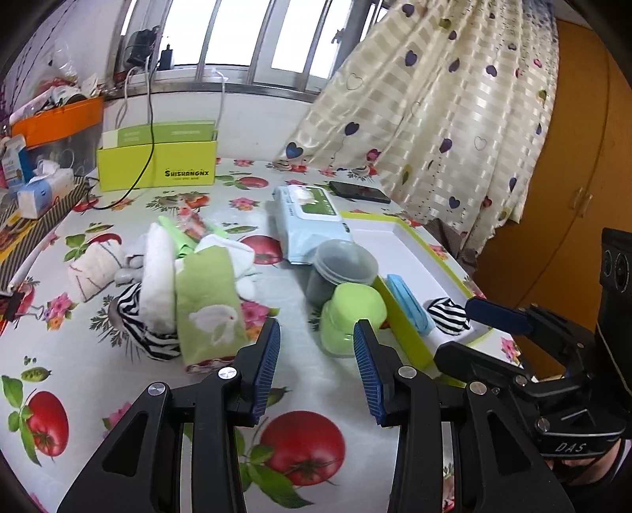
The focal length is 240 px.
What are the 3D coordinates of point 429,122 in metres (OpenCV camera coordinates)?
(0.359, -0.446, 0.600)

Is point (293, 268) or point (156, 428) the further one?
point (293, 268)

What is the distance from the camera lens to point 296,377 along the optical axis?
0.202 metres

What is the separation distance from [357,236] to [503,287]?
0.890 m

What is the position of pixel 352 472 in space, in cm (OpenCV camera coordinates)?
(3.1, 16.6, 14.0)

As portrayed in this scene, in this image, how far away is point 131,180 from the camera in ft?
1.226

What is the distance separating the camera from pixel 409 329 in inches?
9.51

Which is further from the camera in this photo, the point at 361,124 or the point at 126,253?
the point at 361,124

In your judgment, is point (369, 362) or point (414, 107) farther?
point (414, 107)

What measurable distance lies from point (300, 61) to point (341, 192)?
0.438 meters

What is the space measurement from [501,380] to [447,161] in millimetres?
889

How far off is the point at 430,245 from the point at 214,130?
1.692ft

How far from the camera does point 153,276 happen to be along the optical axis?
0.179 m

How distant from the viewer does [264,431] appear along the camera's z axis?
0.512 feet

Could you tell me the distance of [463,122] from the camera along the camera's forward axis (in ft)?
2.052

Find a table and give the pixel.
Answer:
(99, 395)

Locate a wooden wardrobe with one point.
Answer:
[573, 178]

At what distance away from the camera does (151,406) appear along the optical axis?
0.180ft

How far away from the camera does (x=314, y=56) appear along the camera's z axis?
0.470m
